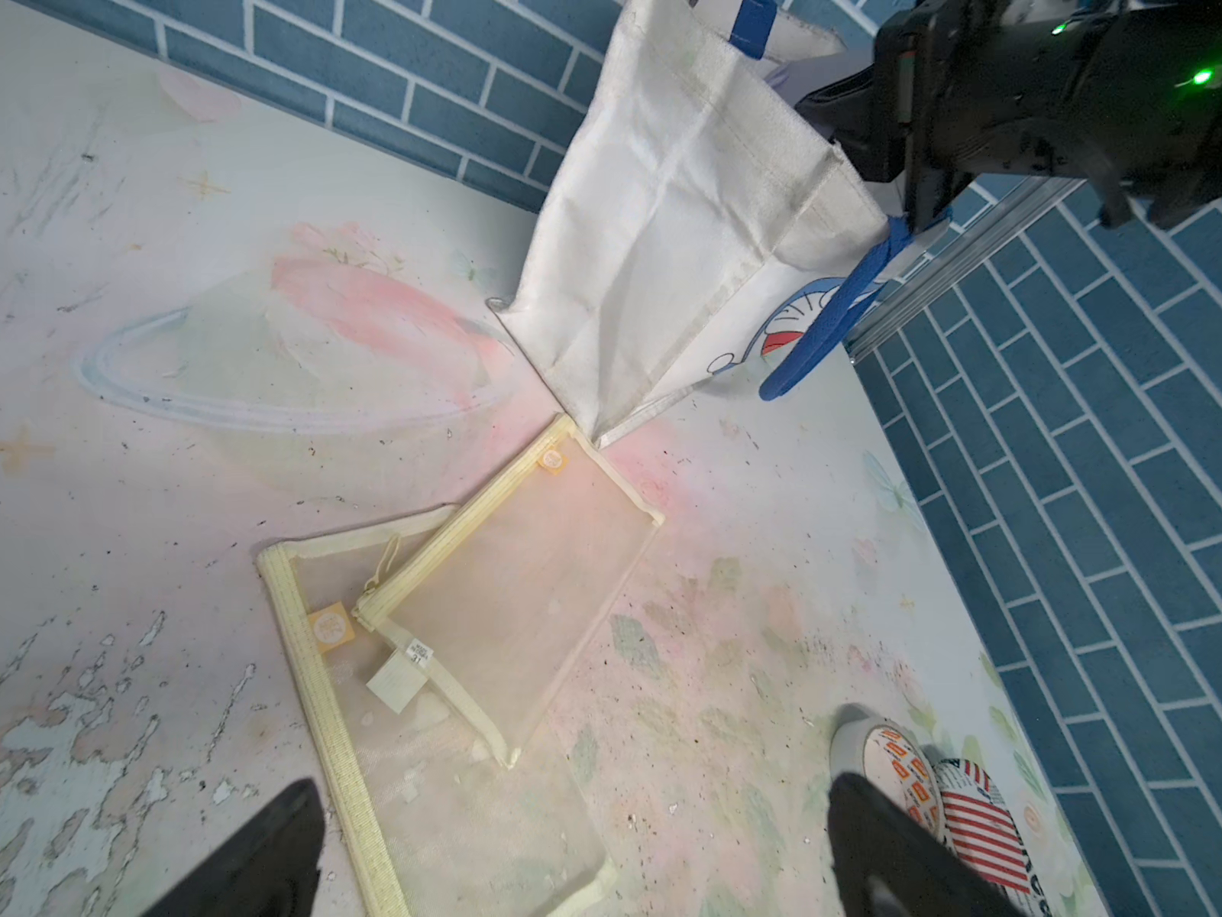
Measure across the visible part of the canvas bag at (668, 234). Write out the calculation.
Physical span ≈ 24.1 cm
Edge pixels: (535, 367), (793, 111)
Span in the image = √((793 - 535)² + (367 - 111)²) = 363 px
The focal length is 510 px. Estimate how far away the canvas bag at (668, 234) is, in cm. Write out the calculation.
Distance = focal length × physical span / span in the image = 510 × 24.1 / 363 = 33.9 cm
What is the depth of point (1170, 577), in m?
0.525
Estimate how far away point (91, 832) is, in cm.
20.4
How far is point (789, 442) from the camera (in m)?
0.582
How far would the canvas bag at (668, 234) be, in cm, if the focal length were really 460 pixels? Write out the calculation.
Distance = focal length × physical span / span in the image = 460 × 24.1 / 363 = 30.5 cm
